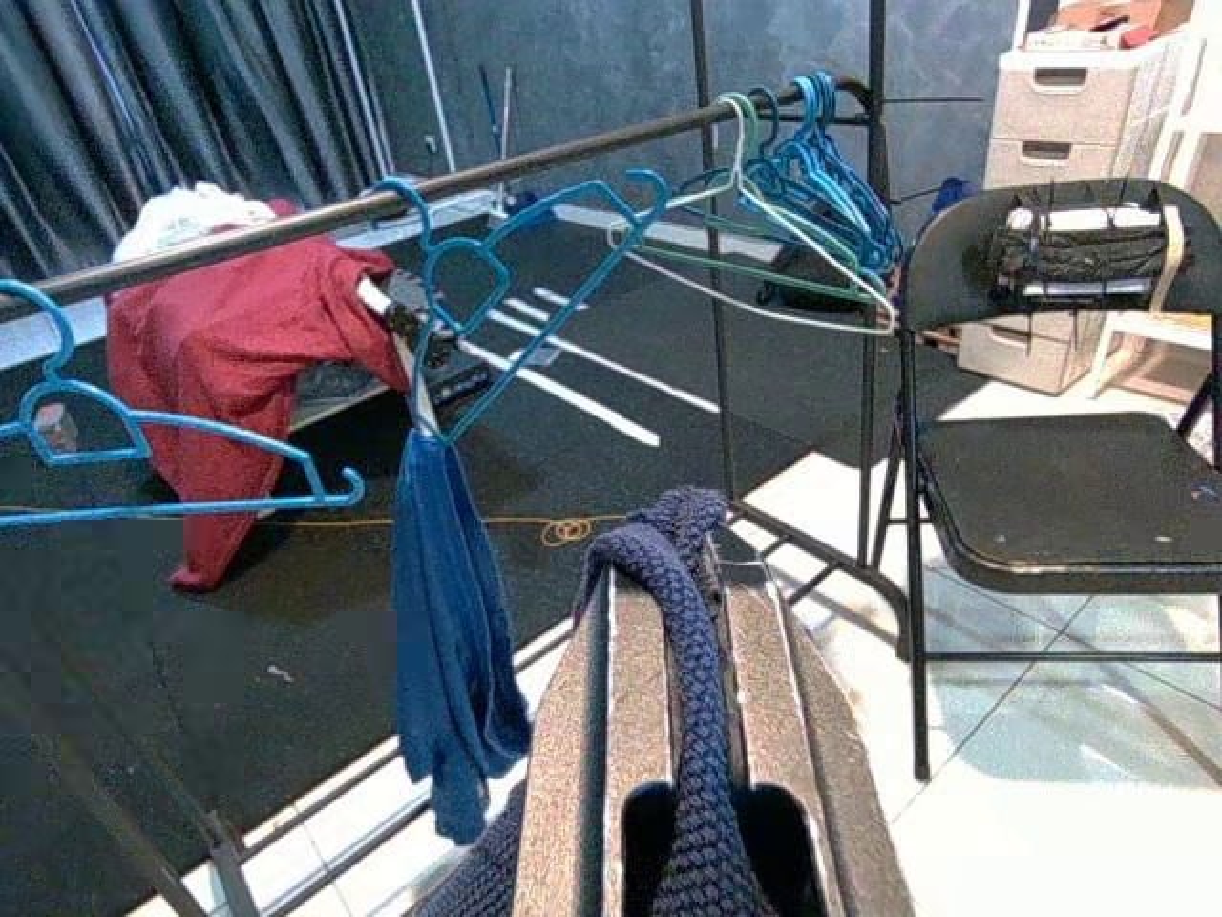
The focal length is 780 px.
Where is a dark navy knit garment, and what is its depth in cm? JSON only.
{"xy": [655, 549], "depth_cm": 9.0}
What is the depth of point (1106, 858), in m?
1.025
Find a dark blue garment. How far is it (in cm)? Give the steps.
Position in the image: (464, 726)
Opposite edges: (397, 643), (507, 626)
Size in the image = sqrt((507 - 397)**2 + (643 - 626)**2) = 111 px
Actual size ~ 11.0 cm
Depth = focal length * actual size / size in the image = 780 * 11.0 / 111 = 77.3 cm
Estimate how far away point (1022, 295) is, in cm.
110.4
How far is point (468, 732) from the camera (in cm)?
81.4
